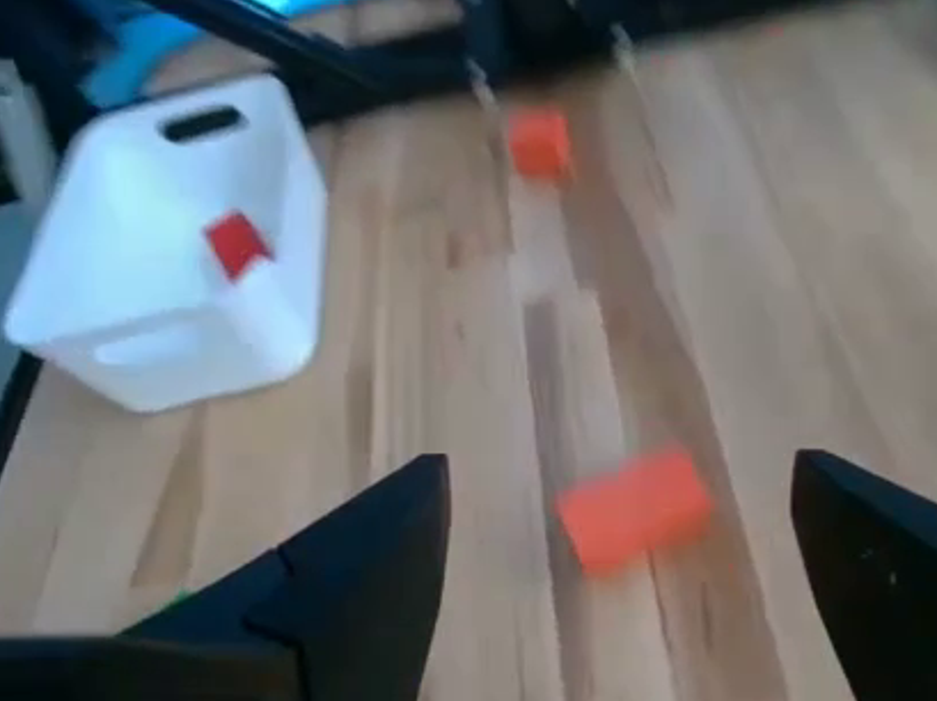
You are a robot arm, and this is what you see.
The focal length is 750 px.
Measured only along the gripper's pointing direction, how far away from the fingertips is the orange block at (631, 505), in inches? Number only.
7.0
